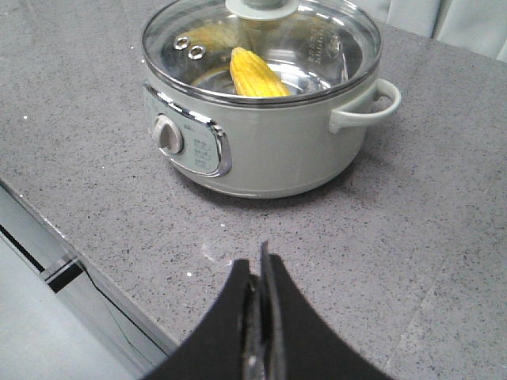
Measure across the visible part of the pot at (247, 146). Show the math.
Physical size ~ 24.0 cm
Opposite edges: (144, 98), (400, 98)
Size in pixels = 400 - 144 = 256 px
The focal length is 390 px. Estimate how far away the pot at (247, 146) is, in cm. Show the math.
Depth = focal length * physical size / size in pixels = 390 * 24.0 / 256 = 36.6 cm
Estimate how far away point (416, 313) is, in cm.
33.9
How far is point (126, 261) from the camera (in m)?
0.374
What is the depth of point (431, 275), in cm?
36.4
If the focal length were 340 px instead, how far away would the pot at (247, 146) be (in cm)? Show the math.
Depth = focal length * physical size / size in pixels = 340 * 24.0 / 256 = 31.9 cm
